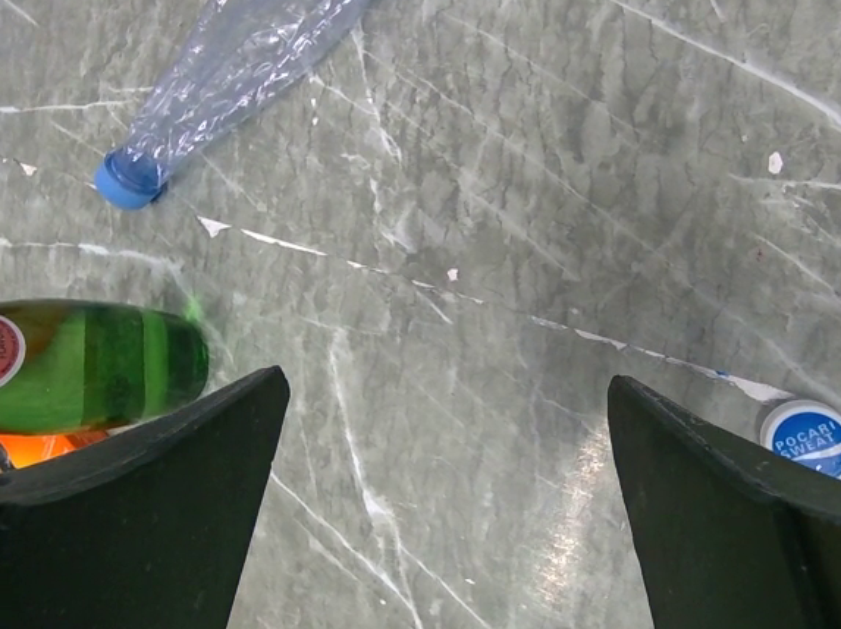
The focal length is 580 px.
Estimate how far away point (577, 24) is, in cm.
25.5
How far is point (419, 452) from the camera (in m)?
0.28
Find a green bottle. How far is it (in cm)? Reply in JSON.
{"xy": [82, 365], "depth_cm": 26.8}
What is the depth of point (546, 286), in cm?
25.6
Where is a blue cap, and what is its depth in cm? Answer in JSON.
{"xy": [125, 179], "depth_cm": 33.4}
